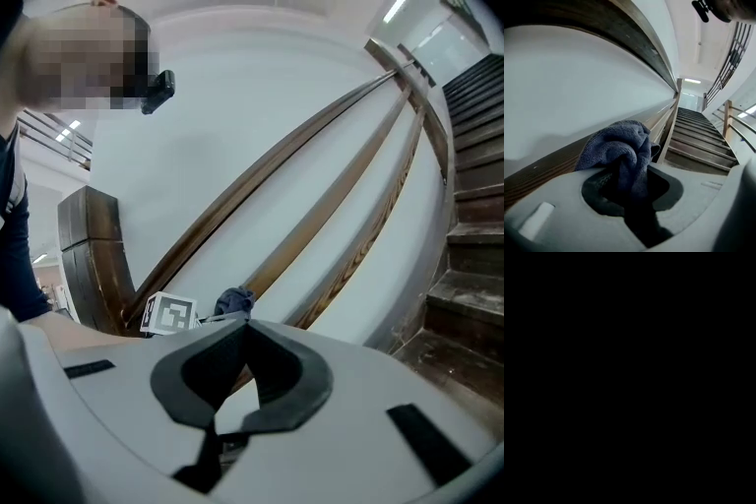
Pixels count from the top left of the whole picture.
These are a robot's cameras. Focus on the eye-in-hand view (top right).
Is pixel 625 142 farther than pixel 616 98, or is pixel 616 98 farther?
pixel 616 98

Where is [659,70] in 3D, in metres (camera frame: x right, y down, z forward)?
(0.115, -0.219, 0.238)

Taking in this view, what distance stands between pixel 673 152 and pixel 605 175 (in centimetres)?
88.9

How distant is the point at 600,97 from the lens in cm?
14.5

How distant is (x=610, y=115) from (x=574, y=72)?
0.387ft

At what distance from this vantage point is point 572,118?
11.0cm

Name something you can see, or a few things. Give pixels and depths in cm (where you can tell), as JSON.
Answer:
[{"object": "blue cloth", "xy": [619, 150], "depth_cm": 8.3}, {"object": "wooden handrail", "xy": [530, 176]}]

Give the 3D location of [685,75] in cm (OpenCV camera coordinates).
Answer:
(342.7, -324.1, 343.9)

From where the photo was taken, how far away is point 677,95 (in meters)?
1.52

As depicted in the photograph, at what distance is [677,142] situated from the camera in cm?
93.3

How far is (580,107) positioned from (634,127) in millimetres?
102

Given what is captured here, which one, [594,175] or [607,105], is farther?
[607,105]

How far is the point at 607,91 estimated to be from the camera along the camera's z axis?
0.15m

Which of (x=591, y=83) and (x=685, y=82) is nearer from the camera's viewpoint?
(x=591, y=83)

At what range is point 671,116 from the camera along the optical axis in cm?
144.8

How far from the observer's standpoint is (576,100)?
106mm

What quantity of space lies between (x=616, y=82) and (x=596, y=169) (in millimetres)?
181

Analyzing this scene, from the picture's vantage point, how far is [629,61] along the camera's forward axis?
169 mm
